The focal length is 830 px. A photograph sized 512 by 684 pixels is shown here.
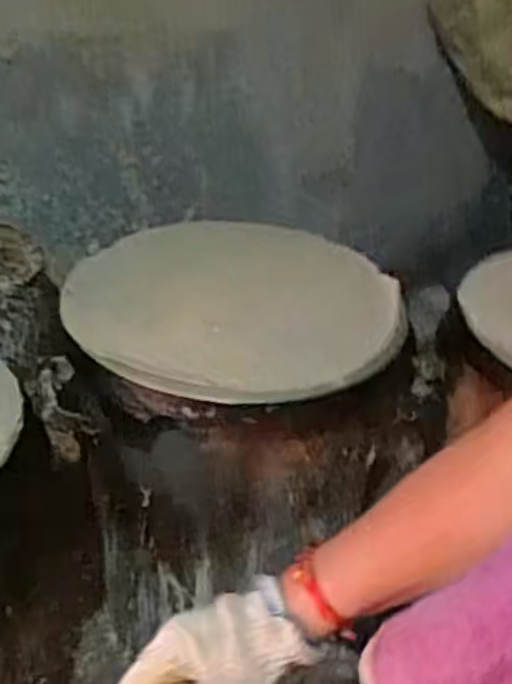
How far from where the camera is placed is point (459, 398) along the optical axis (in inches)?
42.38

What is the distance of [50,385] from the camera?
101.7 centimetres

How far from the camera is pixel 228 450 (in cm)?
87.9

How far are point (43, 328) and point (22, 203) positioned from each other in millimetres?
313

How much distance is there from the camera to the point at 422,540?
0.474 metres

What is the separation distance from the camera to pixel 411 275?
2450mm

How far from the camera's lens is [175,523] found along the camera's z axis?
952mm

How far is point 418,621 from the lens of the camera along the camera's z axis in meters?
0.250

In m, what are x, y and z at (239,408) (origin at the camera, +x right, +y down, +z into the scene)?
(-0.017, 0.072, 0.844)

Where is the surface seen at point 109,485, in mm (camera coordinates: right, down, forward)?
(-181, 180, 1003)

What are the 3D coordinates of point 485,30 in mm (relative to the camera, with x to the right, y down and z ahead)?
(479, -621, 1913)

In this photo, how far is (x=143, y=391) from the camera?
2.787 ft

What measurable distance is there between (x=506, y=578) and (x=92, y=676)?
1.053 m

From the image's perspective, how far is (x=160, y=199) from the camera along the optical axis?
1.667m
